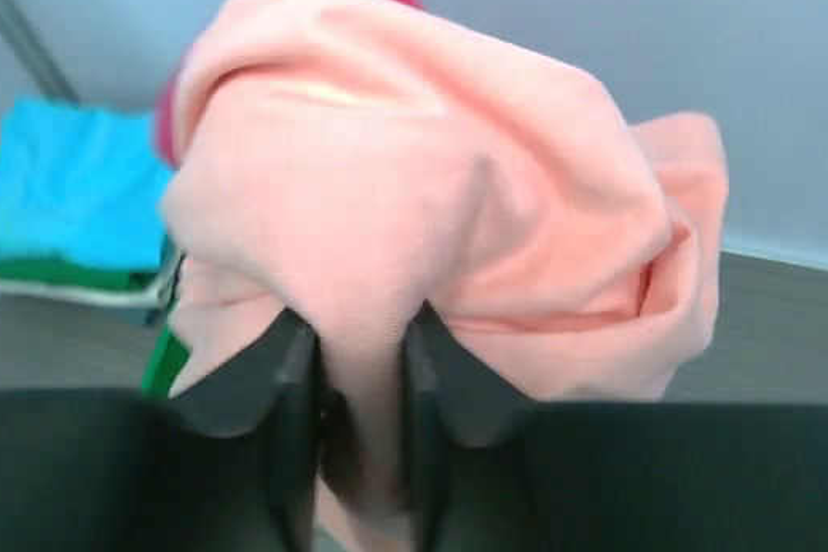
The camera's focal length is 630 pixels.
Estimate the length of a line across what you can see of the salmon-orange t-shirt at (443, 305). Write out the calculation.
Physical size ≈ 12.1 cm
Edges: (165, 203), (665, 386)
Size in the image = √((665 − 165)² + (386 − 203)²) = 532 px
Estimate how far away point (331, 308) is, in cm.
11.5
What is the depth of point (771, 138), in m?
0.536
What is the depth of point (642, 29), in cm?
49.7
